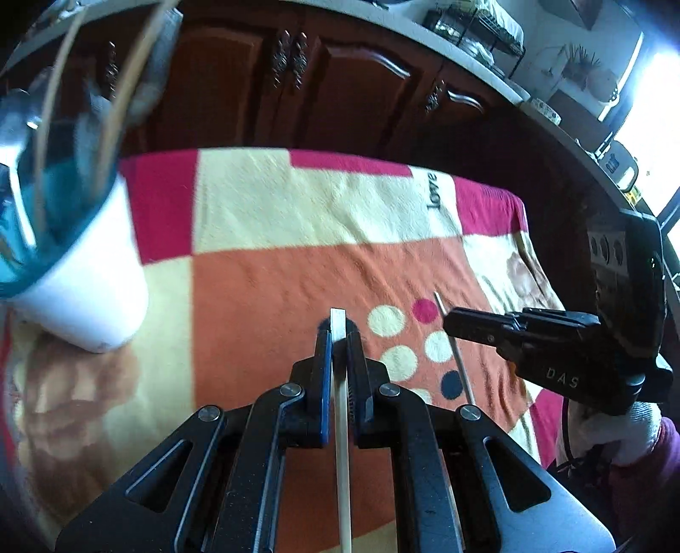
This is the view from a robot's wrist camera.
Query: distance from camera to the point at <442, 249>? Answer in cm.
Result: 31.8 cm
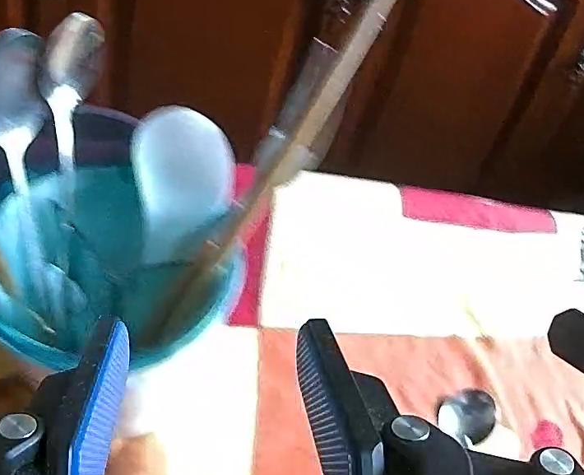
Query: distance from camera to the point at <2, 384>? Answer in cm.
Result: 25.3 cm
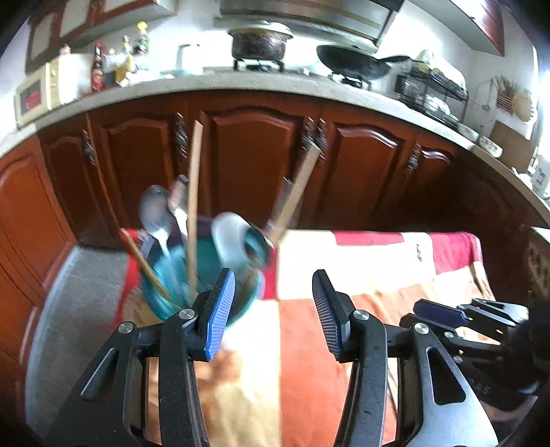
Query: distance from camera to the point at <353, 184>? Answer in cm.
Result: 74.3 cm
